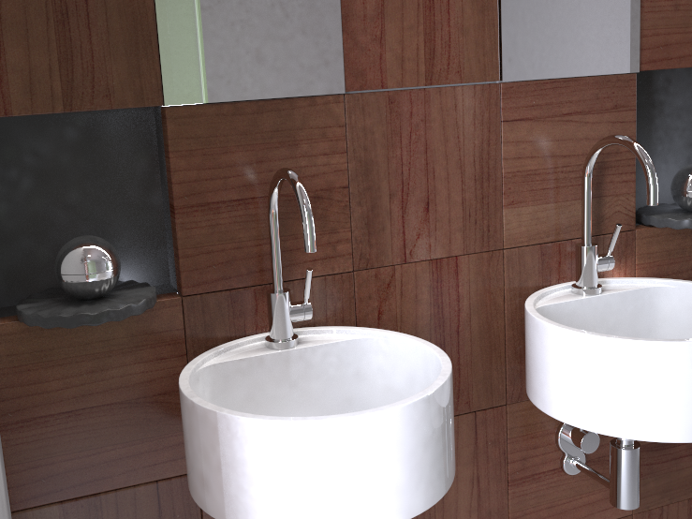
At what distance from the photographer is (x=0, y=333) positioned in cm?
128

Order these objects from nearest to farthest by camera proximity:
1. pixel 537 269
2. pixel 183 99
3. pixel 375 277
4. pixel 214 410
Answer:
1. pixel 214 410
2. pixel 183 99
3. pixel 375 277
4. pixel 537 269

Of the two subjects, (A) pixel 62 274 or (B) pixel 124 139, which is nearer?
(A) pixel 62 274

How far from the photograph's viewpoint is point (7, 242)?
137 centimetres

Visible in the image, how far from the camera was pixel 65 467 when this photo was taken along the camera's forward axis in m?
1.36

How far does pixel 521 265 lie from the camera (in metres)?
1.65

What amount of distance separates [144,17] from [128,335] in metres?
0.52

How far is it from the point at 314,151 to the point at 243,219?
6.7 inches

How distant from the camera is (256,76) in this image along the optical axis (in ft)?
4.48

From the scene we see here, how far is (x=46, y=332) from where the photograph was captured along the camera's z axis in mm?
1309

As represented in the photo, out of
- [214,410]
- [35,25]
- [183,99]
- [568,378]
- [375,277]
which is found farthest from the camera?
[375,277]

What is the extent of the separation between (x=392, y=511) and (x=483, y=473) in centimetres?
61

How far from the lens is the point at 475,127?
61.1 inches

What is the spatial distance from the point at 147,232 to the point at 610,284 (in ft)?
3.02

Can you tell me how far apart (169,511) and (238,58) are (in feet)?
2.59

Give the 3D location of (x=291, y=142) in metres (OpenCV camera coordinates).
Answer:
(-0.09, -0.20, 1.42)

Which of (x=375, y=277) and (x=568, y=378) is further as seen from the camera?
(x=375, y=277)

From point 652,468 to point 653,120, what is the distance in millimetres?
763

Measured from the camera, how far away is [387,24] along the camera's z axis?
4.74 ft

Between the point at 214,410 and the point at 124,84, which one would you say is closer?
the point at 214,410

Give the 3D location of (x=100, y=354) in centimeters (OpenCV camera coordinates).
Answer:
(-40, 16, 135)

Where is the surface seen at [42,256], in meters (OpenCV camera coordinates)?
(-0.52, -0.01, 1.40)

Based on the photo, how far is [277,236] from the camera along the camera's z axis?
1.38 metres
